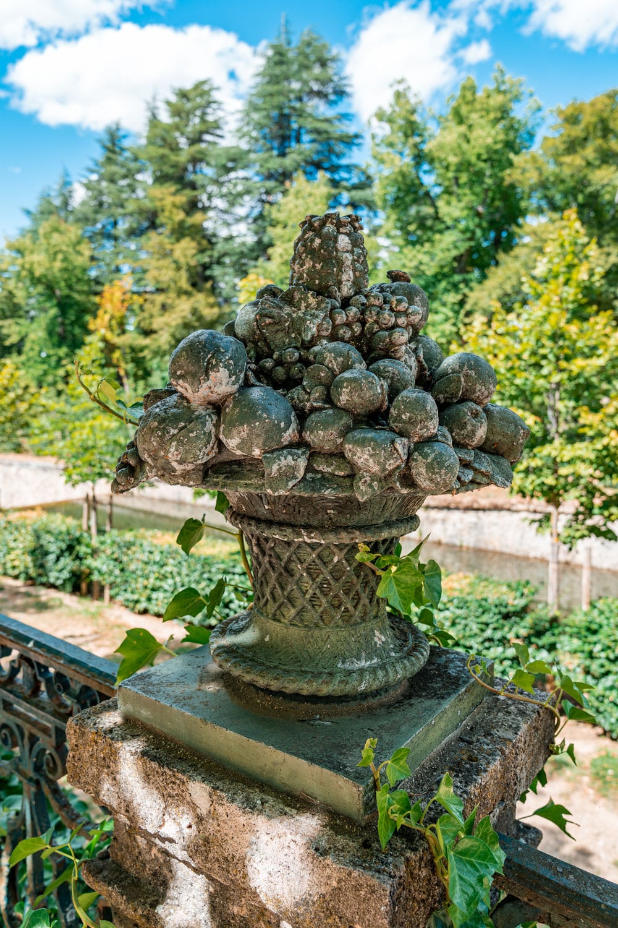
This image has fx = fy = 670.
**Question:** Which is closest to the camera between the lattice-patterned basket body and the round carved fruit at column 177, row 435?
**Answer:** The round carved fruit

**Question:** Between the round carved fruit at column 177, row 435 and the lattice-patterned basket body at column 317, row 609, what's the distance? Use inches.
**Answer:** 15.7 inches

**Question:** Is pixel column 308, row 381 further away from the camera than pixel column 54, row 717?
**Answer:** No

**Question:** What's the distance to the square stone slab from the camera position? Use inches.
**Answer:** 40.7 inches

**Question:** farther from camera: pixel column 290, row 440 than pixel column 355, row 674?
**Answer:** No

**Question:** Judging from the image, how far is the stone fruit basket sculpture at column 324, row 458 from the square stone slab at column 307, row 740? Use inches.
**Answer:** 17.1 inches

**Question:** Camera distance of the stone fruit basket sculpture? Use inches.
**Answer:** 39.2 inches

